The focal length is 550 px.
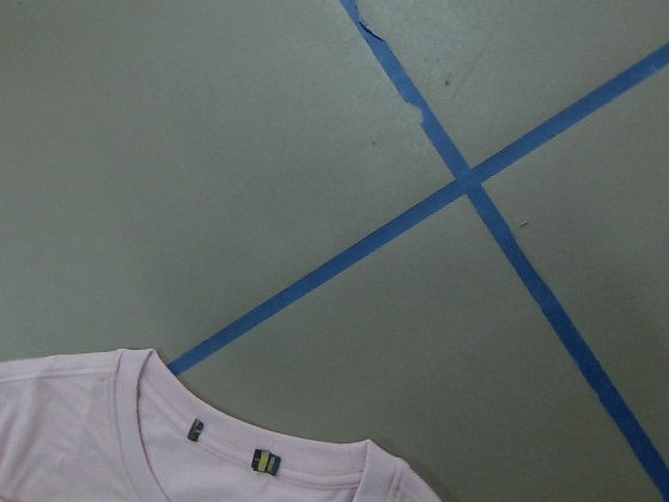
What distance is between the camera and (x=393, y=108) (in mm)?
334

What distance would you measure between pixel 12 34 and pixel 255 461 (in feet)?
1.255

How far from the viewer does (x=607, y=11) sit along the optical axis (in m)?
0.303

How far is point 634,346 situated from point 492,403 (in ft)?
0.251

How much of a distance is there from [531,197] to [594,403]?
112 mm

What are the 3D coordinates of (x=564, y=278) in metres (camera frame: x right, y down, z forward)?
(0.121, 0.015, 0.289)

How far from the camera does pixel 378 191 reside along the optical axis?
32.9cm

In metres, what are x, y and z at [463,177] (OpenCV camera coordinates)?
(0.074, -0.042, 0.314)

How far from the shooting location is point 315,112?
13.79 inches

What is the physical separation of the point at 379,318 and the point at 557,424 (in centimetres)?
10.8

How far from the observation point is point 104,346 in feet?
1.223

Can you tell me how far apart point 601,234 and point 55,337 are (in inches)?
13.95

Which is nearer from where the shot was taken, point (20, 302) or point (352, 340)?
point (352, 340)

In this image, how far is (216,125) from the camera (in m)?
0.372

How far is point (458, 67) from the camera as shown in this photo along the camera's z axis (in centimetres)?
32.5

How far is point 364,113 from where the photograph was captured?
33.9cm

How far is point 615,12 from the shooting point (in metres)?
0.302

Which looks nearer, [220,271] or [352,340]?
[352,340]

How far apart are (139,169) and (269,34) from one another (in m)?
0.128

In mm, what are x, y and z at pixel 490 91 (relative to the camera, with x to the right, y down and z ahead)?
(89, -91, 317)

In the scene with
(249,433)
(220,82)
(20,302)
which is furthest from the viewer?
(20,302)

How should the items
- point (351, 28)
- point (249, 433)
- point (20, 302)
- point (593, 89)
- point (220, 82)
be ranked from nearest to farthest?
point (593, 89)
point (249, 433)
point (351, 28)
point (220, 82)
point (20, 302)
